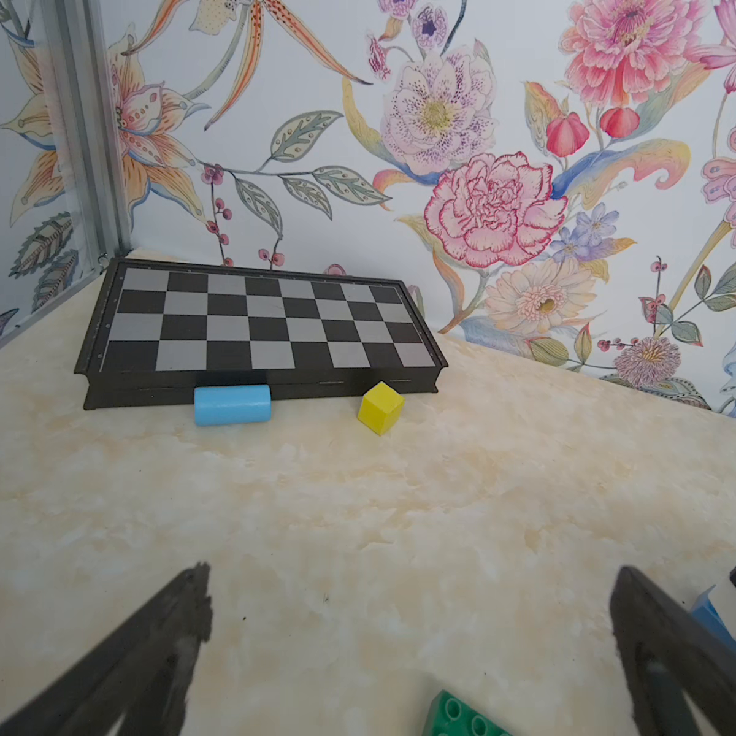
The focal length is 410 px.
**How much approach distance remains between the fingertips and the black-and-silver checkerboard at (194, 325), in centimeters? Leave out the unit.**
27.8

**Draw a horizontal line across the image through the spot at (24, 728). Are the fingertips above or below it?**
above

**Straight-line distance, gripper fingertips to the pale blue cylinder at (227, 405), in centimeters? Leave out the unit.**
27.9

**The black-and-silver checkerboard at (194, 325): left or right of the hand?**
left

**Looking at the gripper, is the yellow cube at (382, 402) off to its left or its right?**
left

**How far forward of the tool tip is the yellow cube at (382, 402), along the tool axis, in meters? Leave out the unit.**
0.256

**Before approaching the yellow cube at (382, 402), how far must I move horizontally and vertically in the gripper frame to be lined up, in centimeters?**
left: 2.7; down: 11.4

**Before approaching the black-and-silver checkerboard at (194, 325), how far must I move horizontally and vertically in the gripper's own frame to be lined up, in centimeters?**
left: 19.3; down: 5.3

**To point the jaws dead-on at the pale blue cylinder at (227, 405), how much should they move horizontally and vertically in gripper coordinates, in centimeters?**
left: 14.8; down: 9.2

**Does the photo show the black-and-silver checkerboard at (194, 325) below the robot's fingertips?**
no

